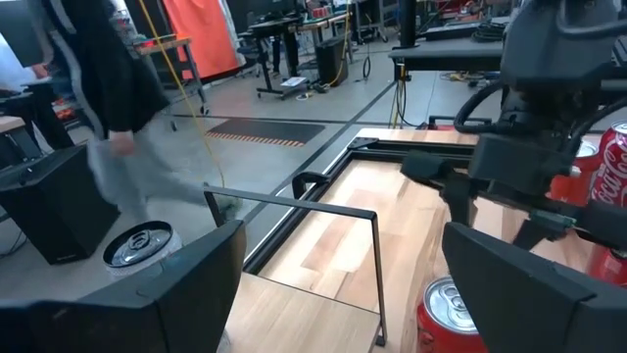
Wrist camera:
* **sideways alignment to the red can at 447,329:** 10.5 cm right
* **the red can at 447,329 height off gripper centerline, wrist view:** 16.4 cm down
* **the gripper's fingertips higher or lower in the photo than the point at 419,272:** higher
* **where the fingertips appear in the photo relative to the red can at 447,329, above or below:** above
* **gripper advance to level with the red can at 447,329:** 12.0 cm
